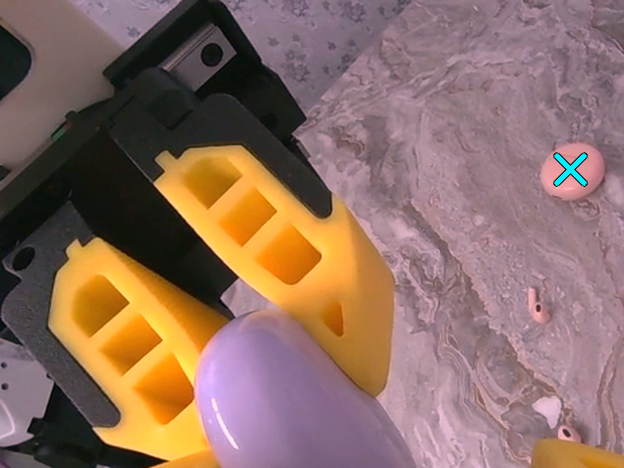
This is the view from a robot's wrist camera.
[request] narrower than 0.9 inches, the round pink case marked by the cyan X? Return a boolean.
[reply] False
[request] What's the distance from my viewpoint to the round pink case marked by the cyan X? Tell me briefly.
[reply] 16.3 inches or so.
